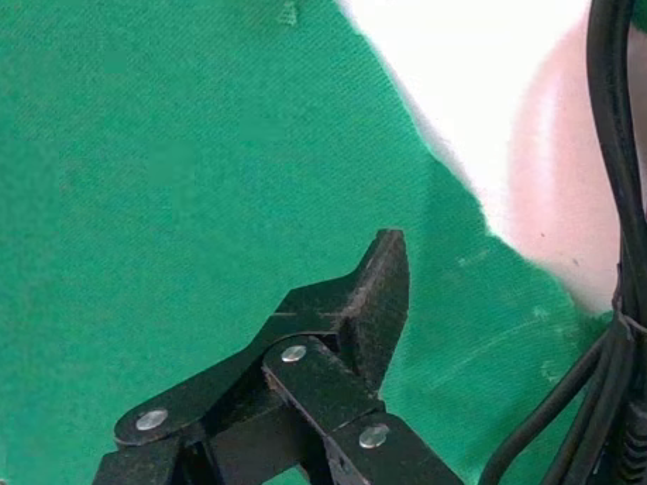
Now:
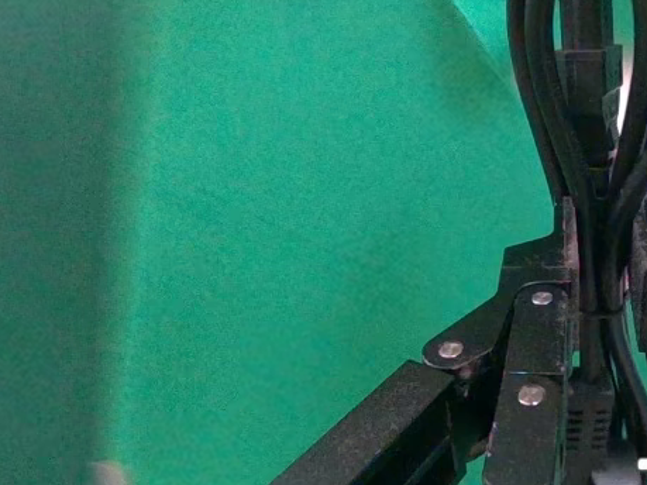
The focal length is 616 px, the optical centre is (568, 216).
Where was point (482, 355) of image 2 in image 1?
on the gripper
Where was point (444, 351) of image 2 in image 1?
on the gripper
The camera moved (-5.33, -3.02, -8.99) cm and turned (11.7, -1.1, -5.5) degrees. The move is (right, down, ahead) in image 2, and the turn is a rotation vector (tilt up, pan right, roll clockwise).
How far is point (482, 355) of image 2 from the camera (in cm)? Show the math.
Match in image 1: it moves with the camera, so can't triangulate
Estimated depth ≈ 11.1 cm
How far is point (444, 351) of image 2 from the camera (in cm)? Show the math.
Match in image 1: it moves with the camera, so can't triangulate
Estimated depth ≈ 11.2 cm
